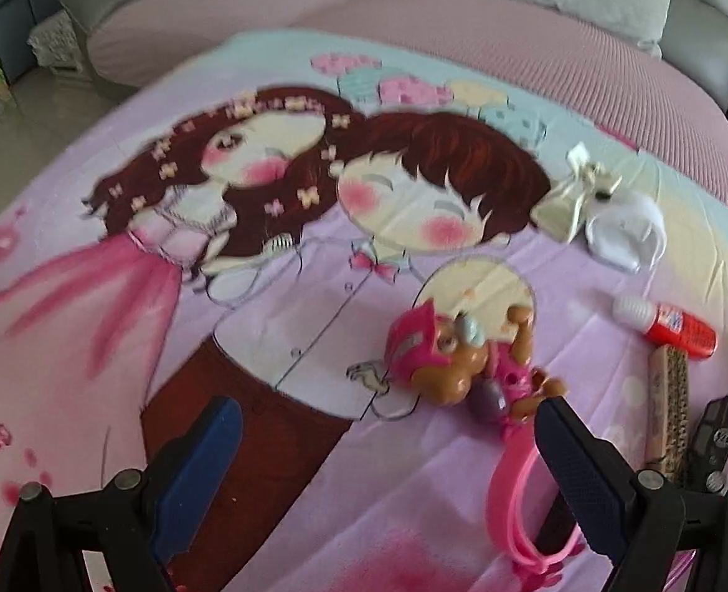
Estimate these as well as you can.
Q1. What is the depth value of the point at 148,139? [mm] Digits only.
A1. 255

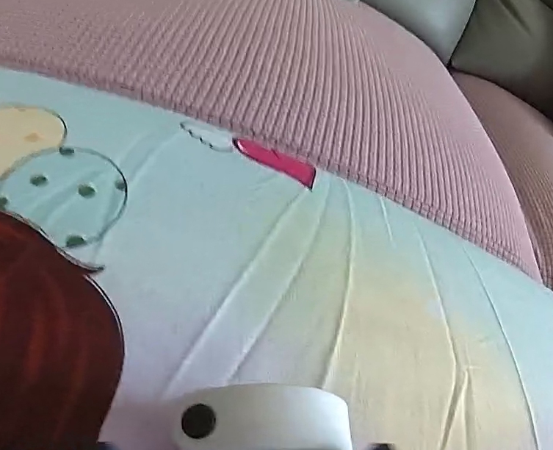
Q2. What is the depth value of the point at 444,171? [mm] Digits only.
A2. 367

